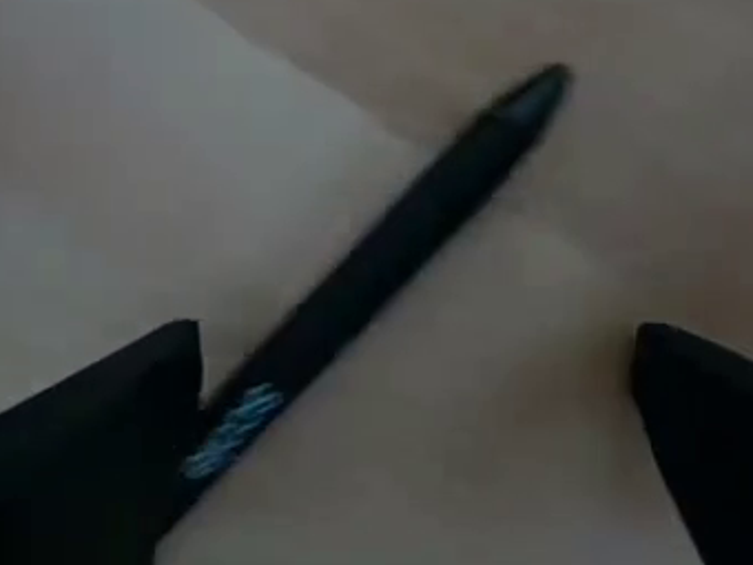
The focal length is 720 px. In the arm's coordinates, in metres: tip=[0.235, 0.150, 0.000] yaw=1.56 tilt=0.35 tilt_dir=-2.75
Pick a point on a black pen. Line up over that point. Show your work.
Black pen: pixel (384, 269)
Where the gripper would land: (428, 344)
Gap right in the image ≈ -0.006 m
Gap up in the image ≈ 0.012 m
Image right, in the arm's axes = (cos(yaw), sin(yaw)) = (cos(1.56), sin(1.56)) = (0.011, 1.000)
Image up, in the arm's axes = (-sin(yaw), cos(yaw)) = (-1.000, 0.011)
Move = gap right × image right + gap up × image up = -0.006 × (0.011, 1.000) + 0.012 × (-1.000, 0.011) = (-0.012, -0.006) m
Target = tip + move = (0.235, 0.150) + (-0.012, -0.006) = (0.223, 0.144) m
Distance to move = √((-0.012)² + (-0.006)²) = 0.013 m
Lined up already (within 0.02 m)? 0.013 < 0.02, so yes
